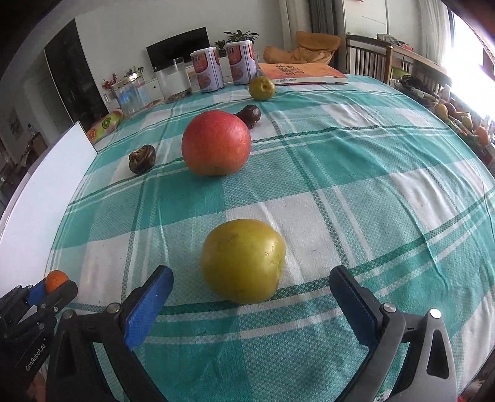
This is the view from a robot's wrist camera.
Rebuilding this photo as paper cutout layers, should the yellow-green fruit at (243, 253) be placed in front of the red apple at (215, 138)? yes
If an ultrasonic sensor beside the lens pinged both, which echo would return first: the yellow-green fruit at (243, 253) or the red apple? the yellow-green fruit
